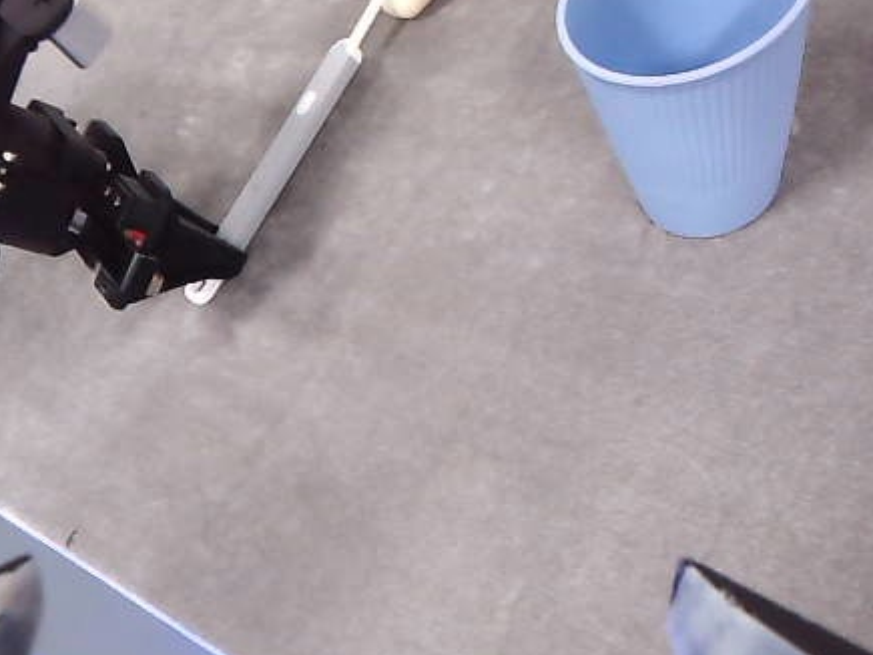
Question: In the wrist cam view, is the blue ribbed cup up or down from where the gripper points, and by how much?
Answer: 3.3 inches up

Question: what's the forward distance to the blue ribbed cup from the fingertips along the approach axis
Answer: 10.4 inches

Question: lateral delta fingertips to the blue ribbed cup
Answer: 4.9 inches right

